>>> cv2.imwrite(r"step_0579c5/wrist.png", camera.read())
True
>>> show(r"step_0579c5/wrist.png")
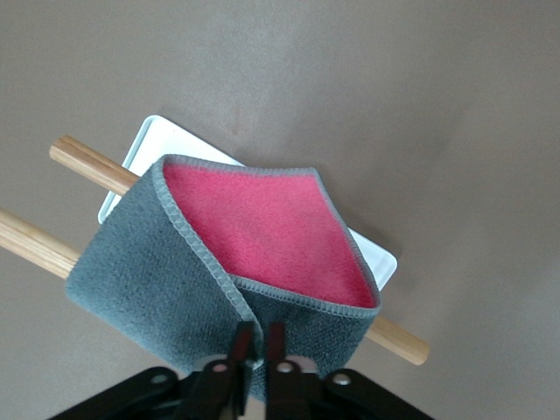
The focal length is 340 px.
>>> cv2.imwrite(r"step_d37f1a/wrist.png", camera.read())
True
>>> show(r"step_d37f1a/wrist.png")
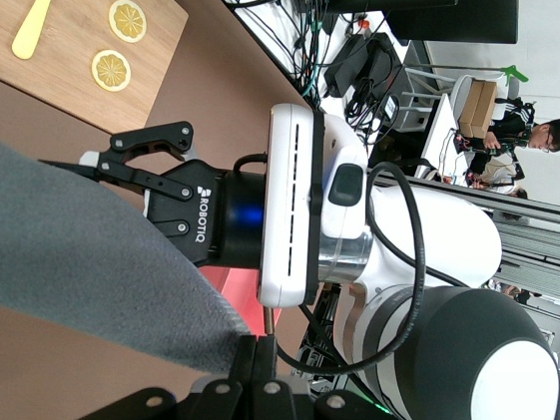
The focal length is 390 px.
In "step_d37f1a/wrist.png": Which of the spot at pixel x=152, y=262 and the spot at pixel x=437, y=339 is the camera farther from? The spot at pixel x=437, y=339
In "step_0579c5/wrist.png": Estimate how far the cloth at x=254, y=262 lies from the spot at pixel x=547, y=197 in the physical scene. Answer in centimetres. About 26.9cm
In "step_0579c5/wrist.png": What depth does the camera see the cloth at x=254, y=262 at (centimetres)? About 17.0cm
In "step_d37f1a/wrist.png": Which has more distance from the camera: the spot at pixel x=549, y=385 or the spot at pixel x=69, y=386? The spot at pixel x=69, y=386
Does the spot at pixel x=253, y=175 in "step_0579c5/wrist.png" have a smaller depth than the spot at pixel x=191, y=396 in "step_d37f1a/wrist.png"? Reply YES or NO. NO
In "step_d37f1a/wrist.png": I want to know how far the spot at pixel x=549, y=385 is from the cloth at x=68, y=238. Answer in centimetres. About 28.4cm
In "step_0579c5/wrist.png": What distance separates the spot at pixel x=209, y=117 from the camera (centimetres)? About 27.4cm
